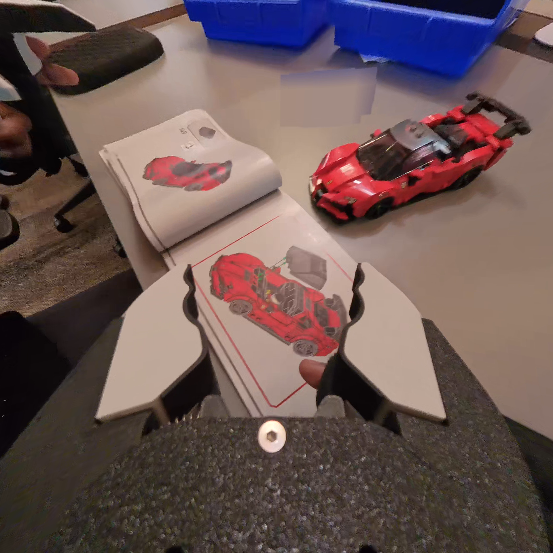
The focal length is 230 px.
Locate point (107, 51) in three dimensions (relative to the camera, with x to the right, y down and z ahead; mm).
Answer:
(-261, -347, 358)

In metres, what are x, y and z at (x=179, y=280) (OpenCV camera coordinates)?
(-0.044, 0.002, 0.105)

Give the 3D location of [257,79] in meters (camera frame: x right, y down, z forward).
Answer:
(-0.027, -0.283, 0.333)

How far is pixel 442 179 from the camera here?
20.0 centimetres

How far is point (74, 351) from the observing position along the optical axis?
0.29 meters

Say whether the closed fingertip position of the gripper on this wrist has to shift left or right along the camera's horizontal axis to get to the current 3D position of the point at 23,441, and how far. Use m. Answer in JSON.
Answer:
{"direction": "left", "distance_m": 0.055}

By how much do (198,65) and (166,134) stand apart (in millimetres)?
180

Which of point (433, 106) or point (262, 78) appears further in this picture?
point (262, 78)

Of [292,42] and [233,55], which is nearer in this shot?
[292,42]

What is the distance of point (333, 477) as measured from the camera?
0.145 feet

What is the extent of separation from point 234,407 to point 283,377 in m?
0.04

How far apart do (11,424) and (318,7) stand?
0.61 metres

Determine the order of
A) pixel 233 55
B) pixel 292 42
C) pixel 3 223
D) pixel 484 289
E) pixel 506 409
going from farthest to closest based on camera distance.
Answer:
pixel 233 55, pixel 292 42, pixel 3 223, pixel 484 289, pixel 506 409

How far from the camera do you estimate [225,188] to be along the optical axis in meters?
0.20

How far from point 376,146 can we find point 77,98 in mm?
432

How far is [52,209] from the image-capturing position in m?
1.25

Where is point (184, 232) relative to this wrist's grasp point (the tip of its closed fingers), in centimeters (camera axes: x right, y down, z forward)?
(-7.6, -2.8, 5.1)

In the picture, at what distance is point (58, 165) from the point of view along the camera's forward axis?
805mm

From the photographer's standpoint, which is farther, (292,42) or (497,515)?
(292,42)

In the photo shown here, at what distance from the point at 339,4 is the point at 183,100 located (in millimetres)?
235

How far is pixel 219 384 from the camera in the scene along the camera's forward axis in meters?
0.16

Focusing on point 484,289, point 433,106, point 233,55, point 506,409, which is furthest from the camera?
point 233,55

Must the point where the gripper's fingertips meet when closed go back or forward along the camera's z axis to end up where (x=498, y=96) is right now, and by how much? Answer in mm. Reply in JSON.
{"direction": "forward", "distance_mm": 135}

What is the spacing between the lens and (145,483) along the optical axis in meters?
0.04

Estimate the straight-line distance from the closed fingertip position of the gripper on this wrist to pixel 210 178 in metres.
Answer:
0.12

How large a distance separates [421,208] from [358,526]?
0.23 meters

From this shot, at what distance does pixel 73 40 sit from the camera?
41.1cm
